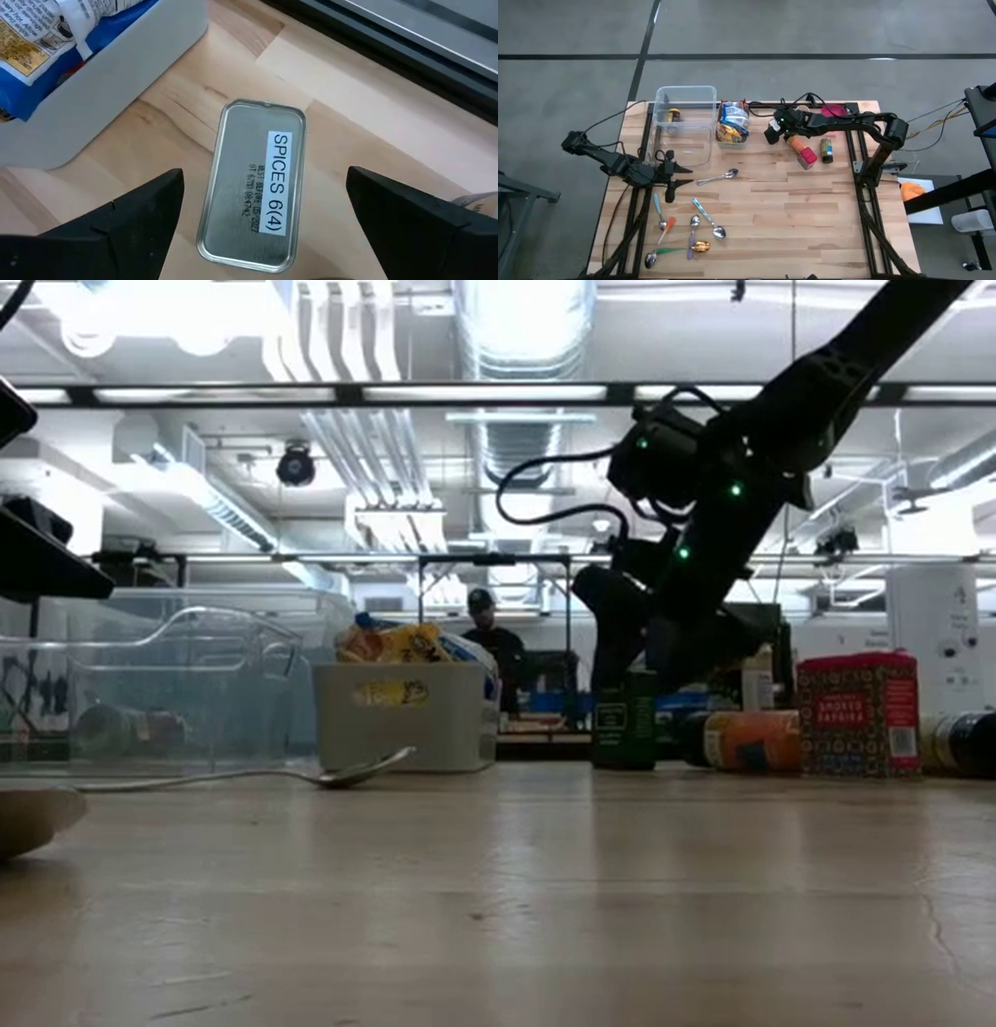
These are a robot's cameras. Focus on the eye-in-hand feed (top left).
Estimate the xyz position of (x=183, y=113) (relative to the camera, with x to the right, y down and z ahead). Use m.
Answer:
(-0.049, -0.018, 0.190)

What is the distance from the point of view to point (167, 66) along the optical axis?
0.642ft

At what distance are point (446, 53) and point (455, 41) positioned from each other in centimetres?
2.9

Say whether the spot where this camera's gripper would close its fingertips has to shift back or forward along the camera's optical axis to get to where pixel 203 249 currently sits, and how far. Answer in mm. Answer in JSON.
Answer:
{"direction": "back", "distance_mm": 25}

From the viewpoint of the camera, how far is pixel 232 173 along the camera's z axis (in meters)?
0.09

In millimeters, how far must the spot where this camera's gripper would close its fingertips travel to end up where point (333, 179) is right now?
77

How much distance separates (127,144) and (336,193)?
0.496 ft

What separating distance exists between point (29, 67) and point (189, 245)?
0.13m

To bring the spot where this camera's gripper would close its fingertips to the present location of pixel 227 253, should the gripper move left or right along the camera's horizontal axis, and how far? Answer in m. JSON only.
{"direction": "left", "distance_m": 0.017}

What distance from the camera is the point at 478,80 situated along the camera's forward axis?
0.550ft

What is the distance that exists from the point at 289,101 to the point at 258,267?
0.427 ft

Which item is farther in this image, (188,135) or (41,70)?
(188,135)

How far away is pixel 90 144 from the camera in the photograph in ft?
0.61

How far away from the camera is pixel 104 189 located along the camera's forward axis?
0.18 meters

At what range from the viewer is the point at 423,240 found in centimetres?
6.7

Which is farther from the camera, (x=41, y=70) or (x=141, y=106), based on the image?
(x=141, y=106)

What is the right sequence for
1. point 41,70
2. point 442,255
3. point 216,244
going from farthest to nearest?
point 41,70 → point 216,244 → point 442,255

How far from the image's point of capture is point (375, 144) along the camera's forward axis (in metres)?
0.17

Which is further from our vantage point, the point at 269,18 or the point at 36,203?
the point at 269,18

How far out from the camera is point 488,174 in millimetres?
164

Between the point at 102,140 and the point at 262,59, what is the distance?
137mm

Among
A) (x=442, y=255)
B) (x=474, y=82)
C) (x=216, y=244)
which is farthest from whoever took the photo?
(x=474, y=82)

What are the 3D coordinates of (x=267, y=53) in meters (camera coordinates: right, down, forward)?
(0.016, -0.067, 0.202)

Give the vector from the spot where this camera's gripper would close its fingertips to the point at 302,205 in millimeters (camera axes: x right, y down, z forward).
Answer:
(25, 26, 56)

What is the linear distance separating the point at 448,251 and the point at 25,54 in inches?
6.72

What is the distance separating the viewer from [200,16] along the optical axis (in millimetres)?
191

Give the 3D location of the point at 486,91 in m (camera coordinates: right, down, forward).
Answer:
(0.156, -0.030, 0.164)
